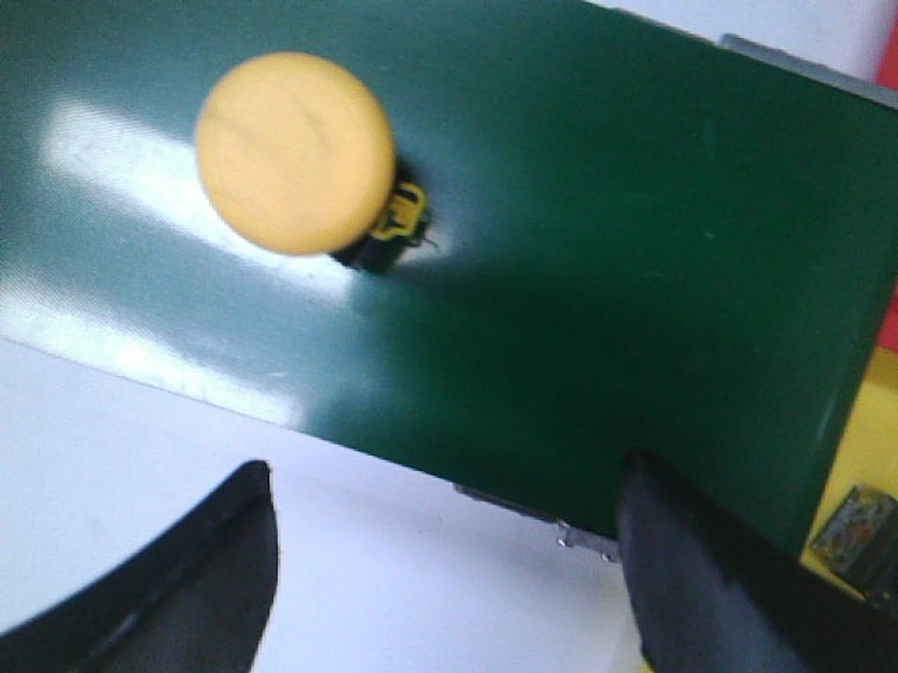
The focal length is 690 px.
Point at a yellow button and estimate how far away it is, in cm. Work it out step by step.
Position in the image: (292, 153)
Endpoints: (286, 53), (303, 255)
Size in the image = sqrt((303 - 286)**2 + (255 - 53)**2) = 203 px
Actual size ~ 4.1 cm
Depth = focal length * actual size / size in the image = 690 * 4.1 / 203 = 13.9 cm
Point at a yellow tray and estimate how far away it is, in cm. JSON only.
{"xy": [869, 436], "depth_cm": 28.3}
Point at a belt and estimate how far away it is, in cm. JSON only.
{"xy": [590, 281], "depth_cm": 21.0}
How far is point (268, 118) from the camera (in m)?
0.14
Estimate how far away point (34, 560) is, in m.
0.28
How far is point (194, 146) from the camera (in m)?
0.20
